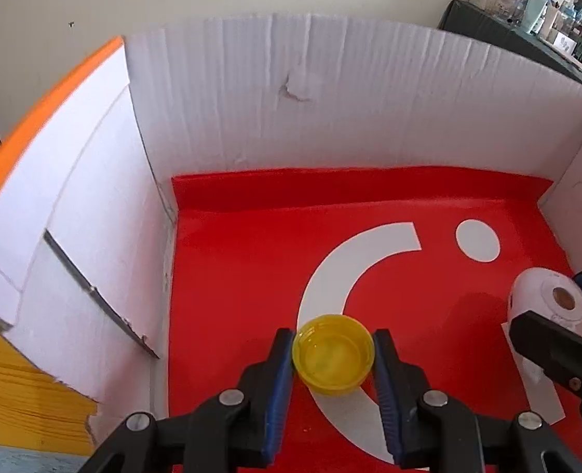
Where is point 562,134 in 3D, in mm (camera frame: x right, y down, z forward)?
(173, -72, 145)

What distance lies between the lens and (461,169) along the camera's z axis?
0.17 metres

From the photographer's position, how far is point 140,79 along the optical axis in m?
0.12

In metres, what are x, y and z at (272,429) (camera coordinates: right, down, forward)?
(-0.006, 0.048, 0.070)

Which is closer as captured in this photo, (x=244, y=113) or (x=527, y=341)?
(x=527, y=341)

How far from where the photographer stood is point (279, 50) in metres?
0.12

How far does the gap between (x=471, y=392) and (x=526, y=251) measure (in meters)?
0.11

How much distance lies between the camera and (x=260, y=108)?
0.456ft

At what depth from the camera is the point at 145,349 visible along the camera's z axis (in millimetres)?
126

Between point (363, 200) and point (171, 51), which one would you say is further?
point (363, 200)

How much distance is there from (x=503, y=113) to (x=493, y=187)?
0.06 metres

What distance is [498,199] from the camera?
0.19 m

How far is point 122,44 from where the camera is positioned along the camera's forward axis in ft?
0.33

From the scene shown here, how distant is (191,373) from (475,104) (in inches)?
7.66

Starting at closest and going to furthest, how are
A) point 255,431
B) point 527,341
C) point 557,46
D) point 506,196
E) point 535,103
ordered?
point 255,431
point 527,341
point 535,103
point 506,196
point 557,46

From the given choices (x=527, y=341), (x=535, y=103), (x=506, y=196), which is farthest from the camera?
(x=506, y=196)

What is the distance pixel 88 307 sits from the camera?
0.09 meters

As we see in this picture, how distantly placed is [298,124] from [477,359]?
0.477ft

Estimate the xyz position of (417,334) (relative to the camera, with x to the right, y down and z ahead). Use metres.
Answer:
(0.060, 0.047, 0.139)

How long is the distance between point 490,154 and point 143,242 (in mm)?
199

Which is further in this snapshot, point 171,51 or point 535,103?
point 535,103

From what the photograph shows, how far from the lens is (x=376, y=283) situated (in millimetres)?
156

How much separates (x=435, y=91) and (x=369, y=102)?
0.04 meters
